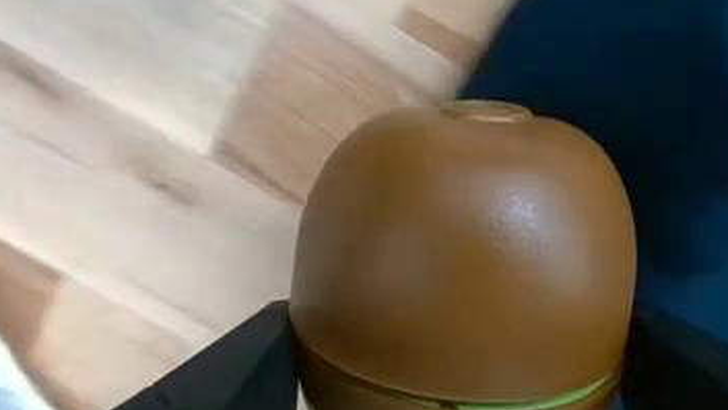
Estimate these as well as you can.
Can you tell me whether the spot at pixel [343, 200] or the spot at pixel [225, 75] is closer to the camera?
The spot at pixel [343, 200].
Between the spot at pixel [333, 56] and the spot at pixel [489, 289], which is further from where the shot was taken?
The spot at pixel [333, 56].
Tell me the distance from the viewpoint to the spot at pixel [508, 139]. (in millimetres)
88 mm.
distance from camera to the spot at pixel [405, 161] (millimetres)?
88 mm.
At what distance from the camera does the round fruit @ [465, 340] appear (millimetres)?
83 mm.
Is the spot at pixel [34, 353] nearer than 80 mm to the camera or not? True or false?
False.
